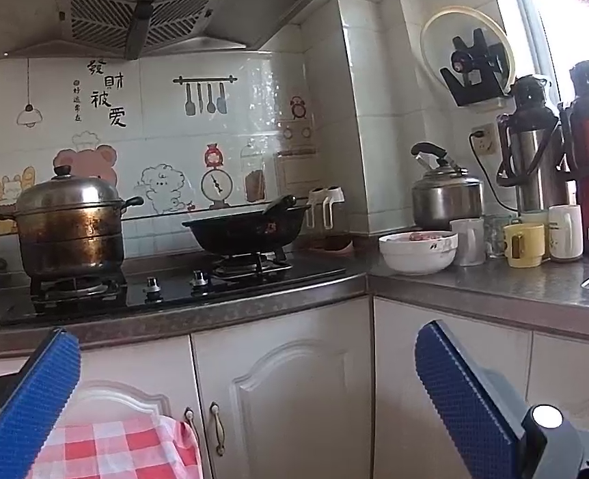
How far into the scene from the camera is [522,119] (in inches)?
33.65

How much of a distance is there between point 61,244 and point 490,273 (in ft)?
2.814

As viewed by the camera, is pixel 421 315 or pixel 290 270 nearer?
pixel 421 315

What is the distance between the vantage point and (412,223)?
1319 millimetres

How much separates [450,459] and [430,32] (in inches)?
44.58

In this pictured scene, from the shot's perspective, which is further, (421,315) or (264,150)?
(264,150)

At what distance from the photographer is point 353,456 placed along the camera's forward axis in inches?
37.15

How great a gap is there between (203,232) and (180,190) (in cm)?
34.3

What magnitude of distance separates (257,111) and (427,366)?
1.332 m

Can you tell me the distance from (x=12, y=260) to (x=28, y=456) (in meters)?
1.206

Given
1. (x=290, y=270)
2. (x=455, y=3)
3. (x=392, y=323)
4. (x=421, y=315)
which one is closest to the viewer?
(x=421, y=315)

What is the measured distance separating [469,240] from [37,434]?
84.4 centimetres

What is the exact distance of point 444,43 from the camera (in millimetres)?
1115

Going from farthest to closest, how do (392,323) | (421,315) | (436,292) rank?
(392,323), (421,315), (436,292)

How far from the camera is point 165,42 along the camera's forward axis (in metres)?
1.154

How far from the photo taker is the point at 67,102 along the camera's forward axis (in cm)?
107.3

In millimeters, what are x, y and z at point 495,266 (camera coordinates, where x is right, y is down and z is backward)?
(408, 59, -781)

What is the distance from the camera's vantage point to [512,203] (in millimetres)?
1035

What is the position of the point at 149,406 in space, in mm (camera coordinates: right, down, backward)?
(-267, 322, -719)

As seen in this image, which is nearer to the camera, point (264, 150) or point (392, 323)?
point (392, 323)

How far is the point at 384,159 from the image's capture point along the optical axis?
1.262m

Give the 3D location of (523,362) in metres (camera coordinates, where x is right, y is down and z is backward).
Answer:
(0.362, 0.195, -0.568)

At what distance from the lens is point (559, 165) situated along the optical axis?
0.833 m
